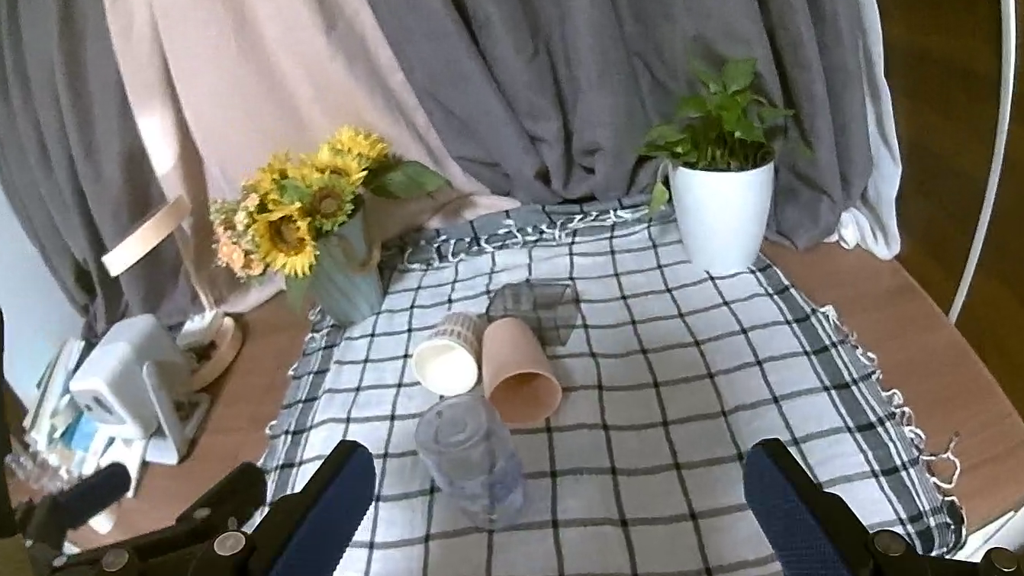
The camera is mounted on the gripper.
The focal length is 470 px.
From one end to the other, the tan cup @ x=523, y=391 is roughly 119 mm.
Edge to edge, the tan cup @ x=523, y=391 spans 68 mm.
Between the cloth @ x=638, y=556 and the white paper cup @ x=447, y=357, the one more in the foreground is the cloth.
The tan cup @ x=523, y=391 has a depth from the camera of 482 mm.
